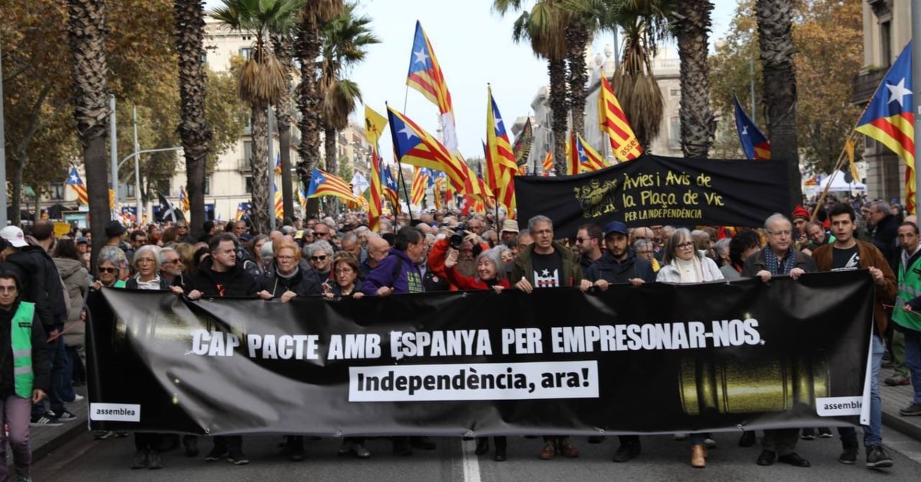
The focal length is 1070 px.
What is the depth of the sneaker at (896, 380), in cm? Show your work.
Opposite edges: (883, 380), (910, 380)
Real size parallel to the image plane: about 26.0 cm
Size in the image = 910 - 883 = 27 px
Distance = focal length * real size / size in the image = 1070 * 26.0 / 27 = 1030.4 cm
